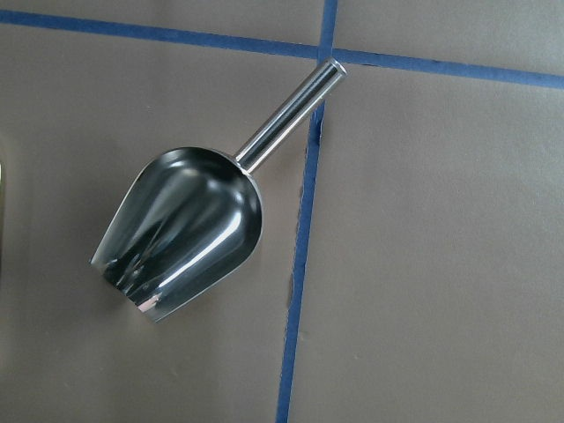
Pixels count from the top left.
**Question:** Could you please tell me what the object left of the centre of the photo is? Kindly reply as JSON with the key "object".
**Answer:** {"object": "metal scoop"}

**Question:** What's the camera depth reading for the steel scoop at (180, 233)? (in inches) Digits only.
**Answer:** 11.8

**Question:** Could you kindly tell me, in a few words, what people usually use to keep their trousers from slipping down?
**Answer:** A belt or braces.

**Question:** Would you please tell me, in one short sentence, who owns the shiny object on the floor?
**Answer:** I'm sorry, but I can't tell who owns it from the photo.

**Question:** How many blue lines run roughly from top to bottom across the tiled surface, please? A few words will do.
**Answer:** Just one line.

